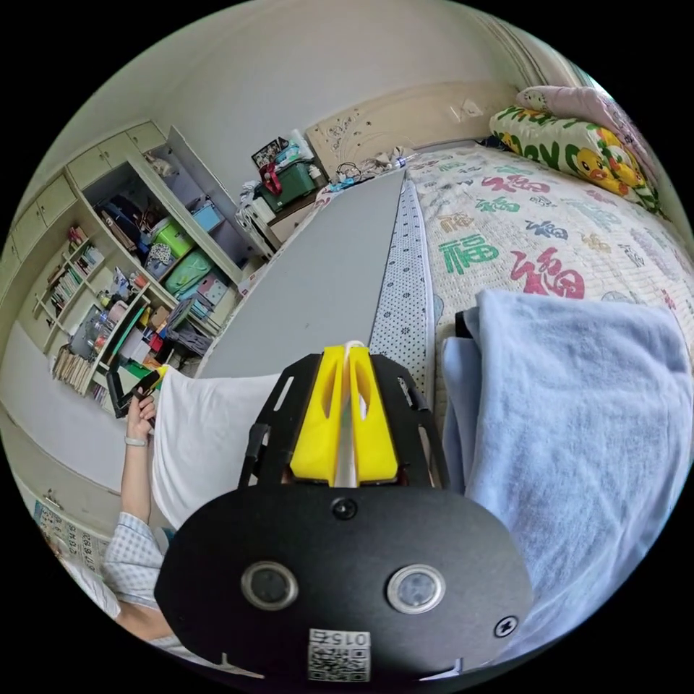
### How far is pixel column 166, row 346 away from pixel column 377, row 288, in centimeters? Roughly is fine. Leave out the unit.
287

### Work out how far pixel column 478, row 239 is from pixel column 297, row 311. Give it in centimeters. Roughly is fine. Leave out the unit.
41

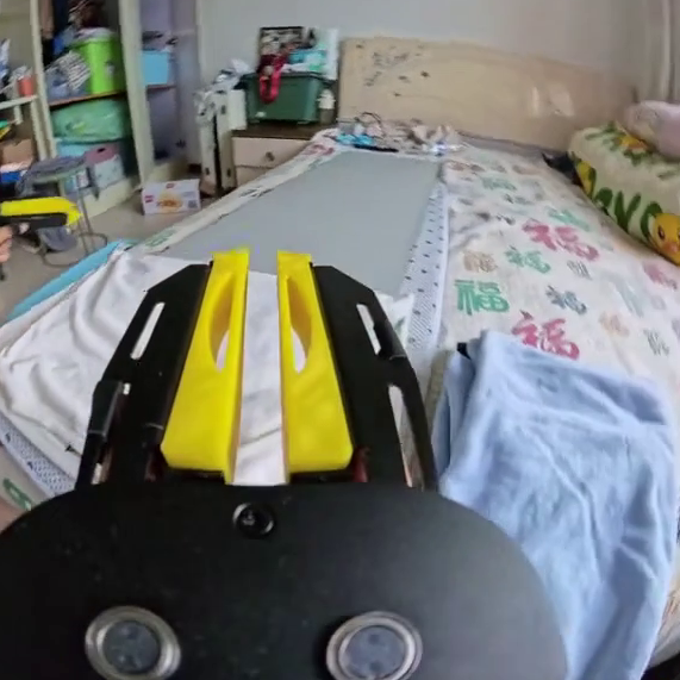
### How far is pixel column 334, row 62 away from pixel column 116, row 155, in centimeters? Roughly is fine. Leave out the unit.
201

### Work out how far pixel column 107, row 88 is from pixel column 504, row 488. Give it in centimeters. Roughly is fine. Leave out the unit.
316

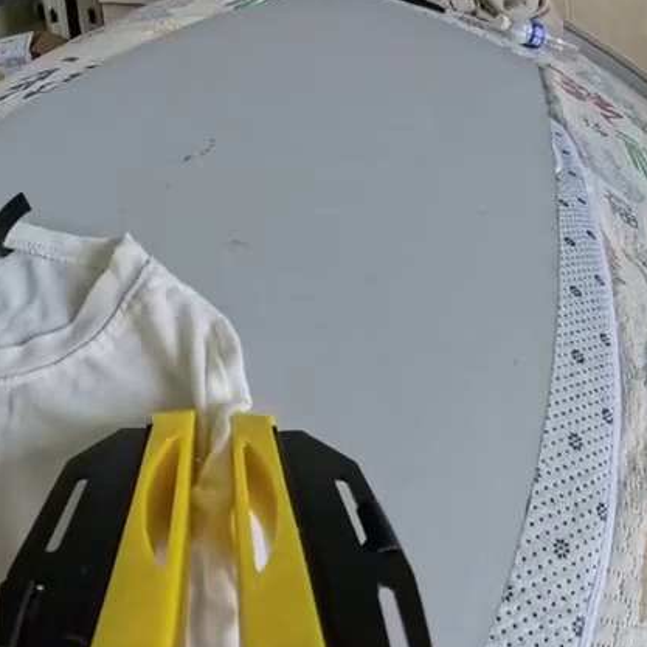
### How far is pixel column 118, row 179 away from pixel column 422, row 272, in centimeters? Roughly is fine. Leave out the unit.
24

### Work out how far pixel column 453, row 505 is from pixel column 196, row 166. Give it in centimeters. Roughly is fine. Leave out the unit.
30

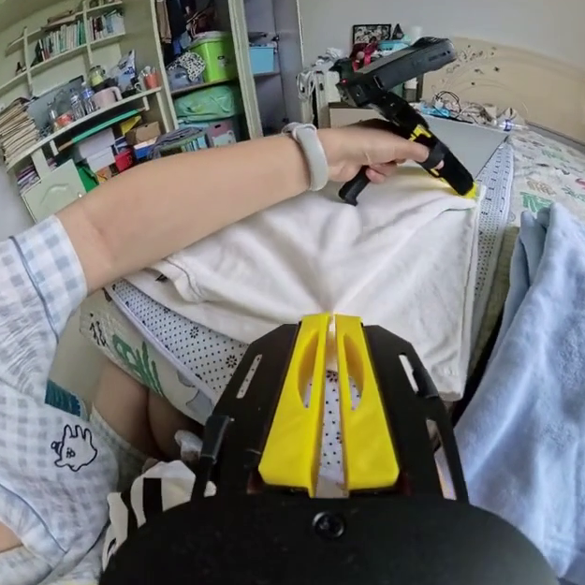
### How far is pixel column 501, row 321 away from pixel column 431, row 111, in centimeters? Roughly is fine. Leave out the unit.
195

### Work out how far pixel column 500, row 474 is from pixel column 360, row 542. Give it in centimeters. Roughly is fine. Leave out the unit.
15

